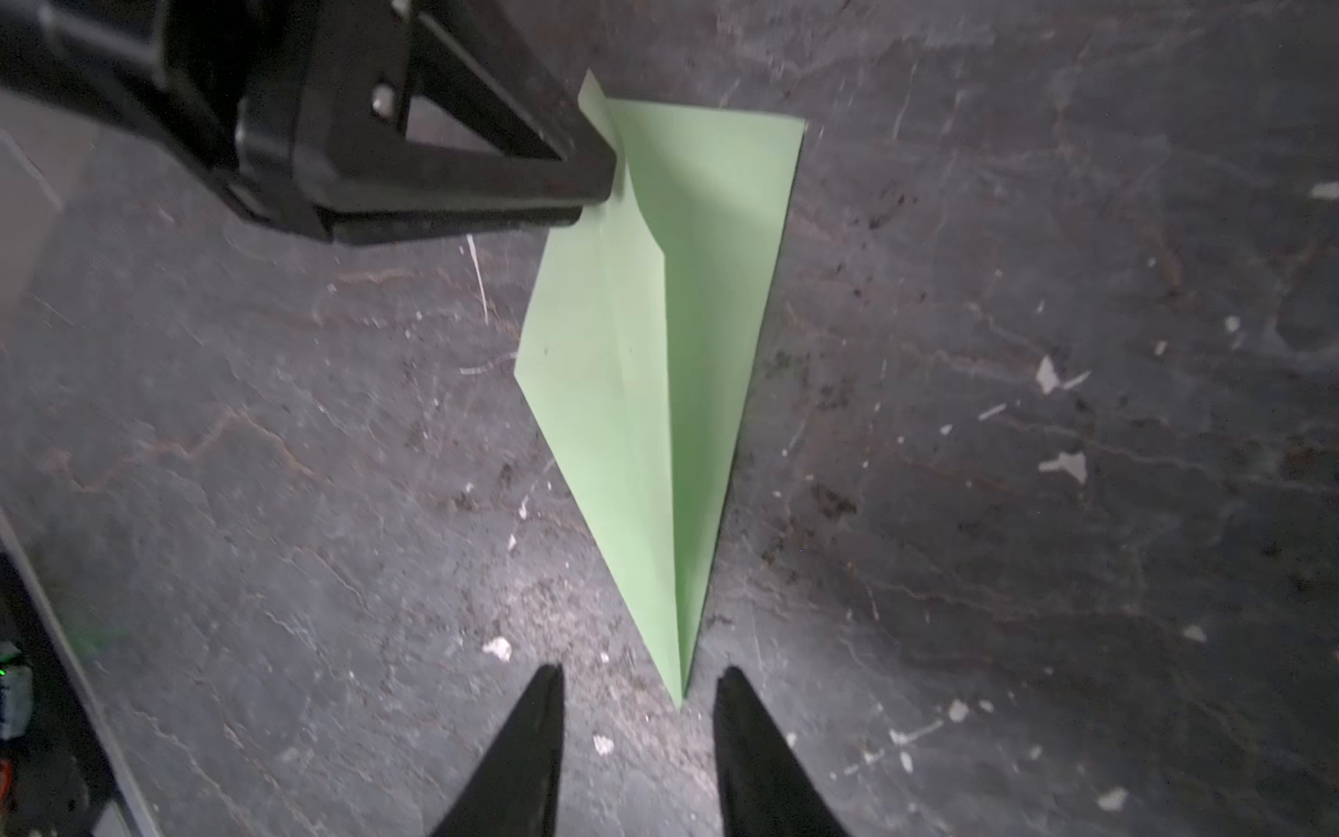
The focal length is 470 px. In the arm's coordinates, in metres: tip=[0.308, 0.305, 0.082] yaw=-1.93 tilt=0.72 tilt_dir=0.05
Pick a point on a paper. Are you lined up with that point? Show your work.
Paper: at (644, 318)
Where the gripper would land if lowered vertically: (705, 614)
Error right in the picture ≈ -0.016 m
Error up in the picture ≈ 0.097 m
Picture right, in the arm's axes = (cos(yaw), sin(yaw)) = (cos(-1.93), sin(-1.93)) = (-0.352, -0.936)
Picture up, in the arm's axes = (-sin(yaw), cos(yaw)) = (0.936, -0.352)
Move = error right · picture right + error up · picture up = -0.016 · (-0.352, -0.936) + 0.097 · (0.936, -0.352) = (0.096, -0.019) m
Target = tip + move = (0.308, 0.305) + (0.096, -0.019) = (0.404, 0.286) m
Distance to move = √(0.096² + (-0.019)²) = 0.098 m
Lined up (within 0.02 m)? 0.098 ≥ 0.02, so no
